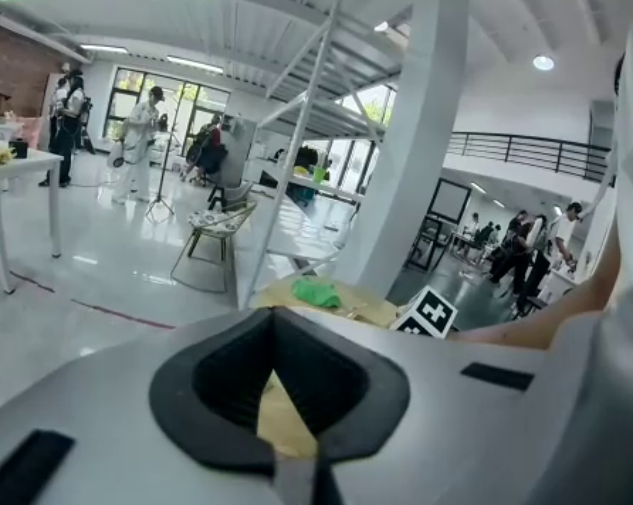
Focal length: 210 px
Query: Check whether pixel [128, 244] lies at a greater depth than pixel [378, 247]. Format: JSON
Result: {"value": true}
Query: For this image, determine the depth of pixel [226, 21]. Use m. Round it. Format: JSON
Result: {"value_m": 1.9}
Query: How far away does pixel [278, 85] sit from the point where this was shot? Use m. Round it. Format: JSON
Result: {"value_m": 1.9}
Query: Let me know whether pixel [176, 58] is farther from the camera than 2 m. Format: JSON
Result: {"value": true}
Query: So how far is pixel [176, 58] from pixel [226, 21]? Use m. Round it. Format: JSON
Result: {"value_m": 1.7}
